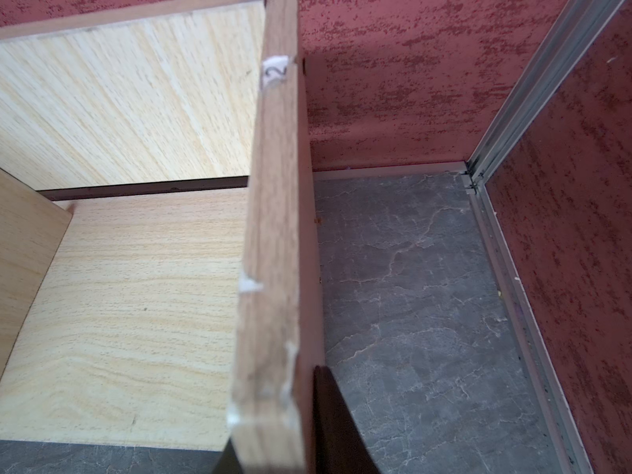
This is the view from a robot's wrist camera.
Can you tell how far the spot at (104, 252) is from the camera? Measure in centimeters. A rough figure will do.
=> 18
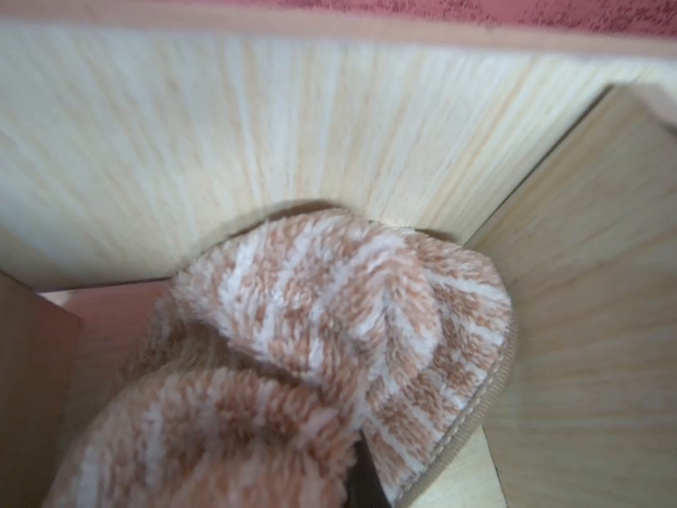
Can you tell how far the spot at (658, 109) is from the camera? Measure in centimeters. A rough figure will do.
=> 7
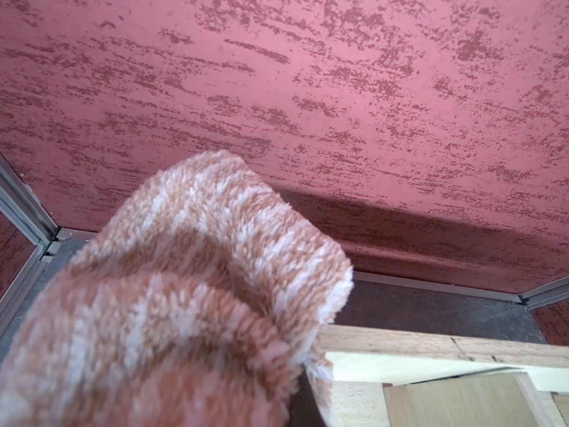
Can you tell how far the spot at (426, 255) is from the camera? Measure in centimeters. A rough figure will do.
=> 55
